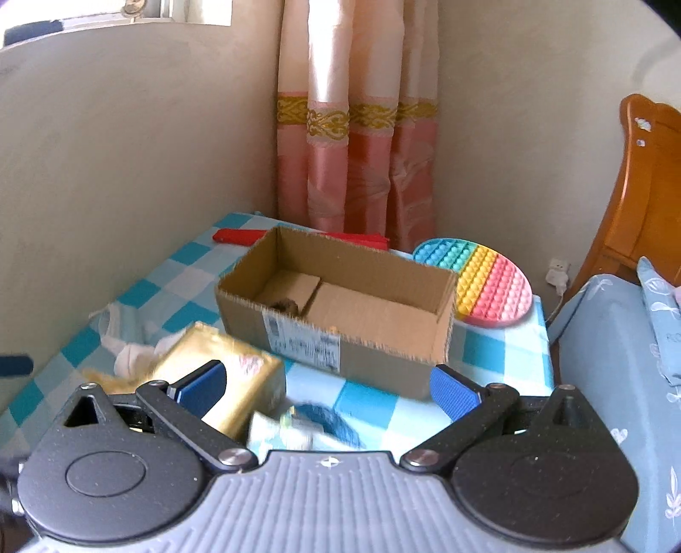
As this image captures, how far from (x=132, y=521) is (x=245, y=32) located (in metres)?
0.61

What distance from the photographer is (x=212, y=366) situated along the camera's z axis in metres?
0.12

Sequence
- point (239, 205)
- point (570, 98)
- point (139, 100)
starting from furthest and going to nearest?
point (570, 98) > point (239, 205) > point (139, 100)

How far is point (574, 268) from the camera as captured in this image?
0.93m

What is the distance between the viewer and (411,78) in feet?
1.92

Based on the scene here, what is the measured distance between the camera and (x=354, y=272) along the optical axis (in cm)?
37.7

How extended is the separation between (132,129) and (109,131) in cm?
3.5

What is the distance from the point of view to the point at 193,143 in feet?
1.35

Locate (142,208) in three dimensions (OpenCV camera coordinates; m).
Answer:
(-0.259, -0.115, 0.368)

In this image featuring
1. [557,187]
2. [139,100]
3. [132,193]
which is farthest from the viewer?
[557,187]

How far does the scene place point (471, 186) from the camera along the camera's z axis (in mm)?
959

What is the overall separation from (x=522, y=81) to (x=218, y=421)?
1.10 meters

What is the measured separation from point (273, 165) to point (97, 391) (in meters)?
0.65

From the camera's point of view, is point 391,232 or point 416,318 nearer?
point 416,318

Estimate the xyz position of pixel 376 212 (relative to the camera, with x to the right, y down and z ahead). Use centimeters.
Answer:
(9.6, -16.9, 65.7)

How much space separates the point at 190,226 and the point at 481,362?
46.6 centimetres

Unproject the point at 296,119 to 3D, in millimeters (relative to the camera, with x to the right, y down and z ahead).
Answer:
(-69, -336, 549)

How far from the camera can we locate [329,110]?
44.1 centimetres

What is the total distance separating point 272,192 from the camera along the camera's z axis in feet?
2.22

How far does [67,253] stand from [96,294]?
76mm

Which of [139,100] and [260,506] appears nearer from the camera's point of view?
[260,506]

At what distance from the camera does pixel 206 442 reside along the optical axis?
61 millimetres

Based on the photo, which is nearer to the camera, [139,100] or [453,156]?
[139,100]
